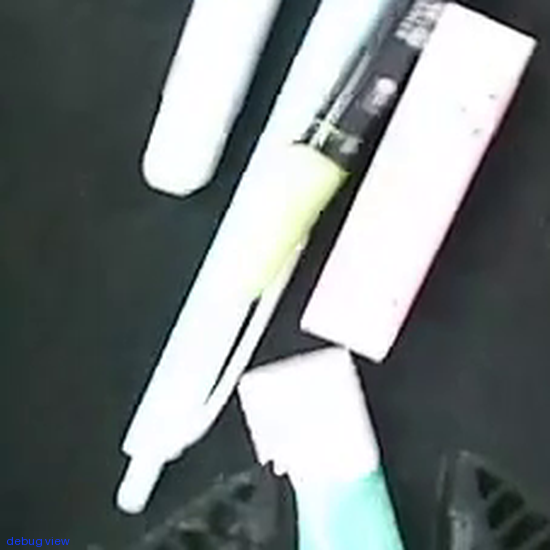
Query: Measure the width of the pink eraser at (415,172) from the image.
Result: 17 millimeters.
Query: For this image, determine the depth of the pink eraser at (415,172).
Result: 188 millimeters.
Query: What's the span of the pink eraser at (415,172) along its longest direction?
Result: 61 millimeters.
